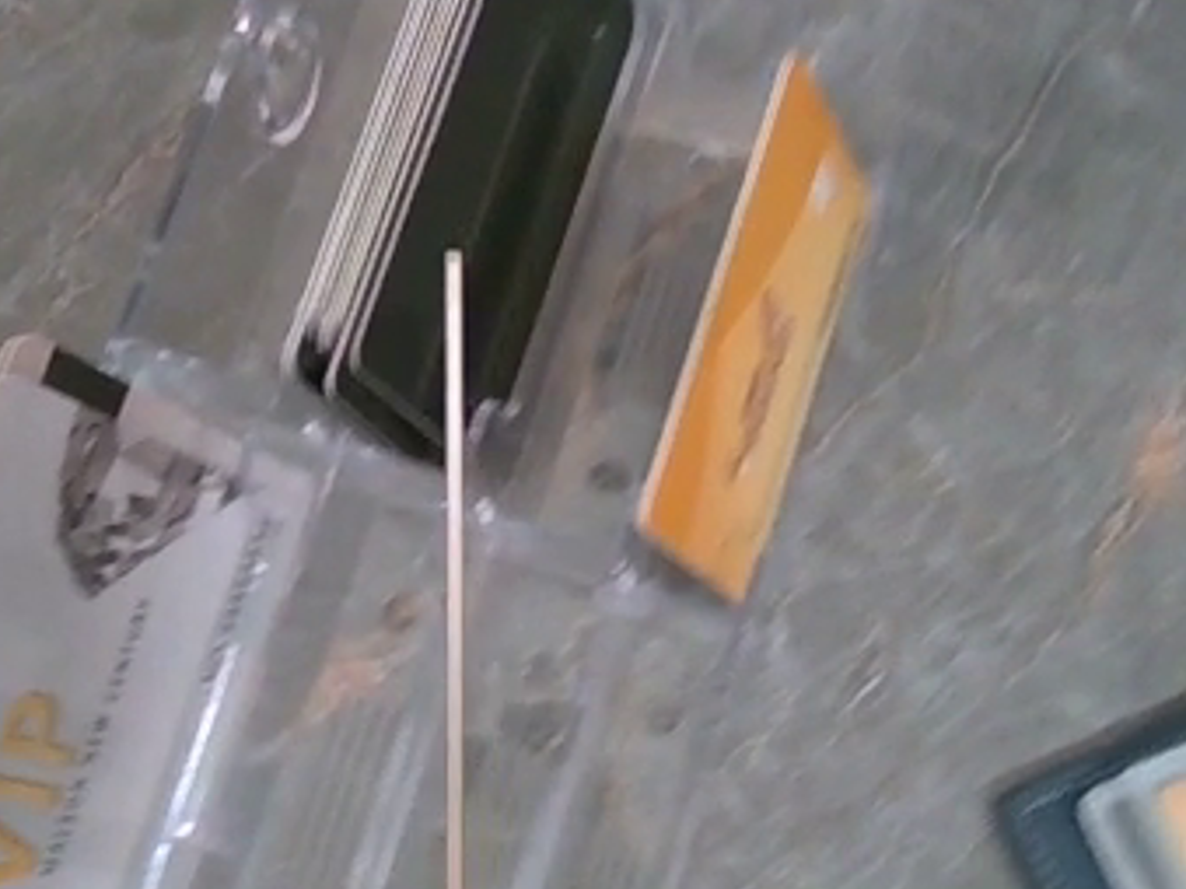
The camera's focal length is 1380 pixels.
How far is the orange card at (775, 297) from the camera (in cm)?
25.3
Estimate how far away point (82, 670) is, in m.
0.180
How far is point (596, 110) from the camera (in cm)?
22.9
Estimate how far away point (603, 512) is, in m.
0.270
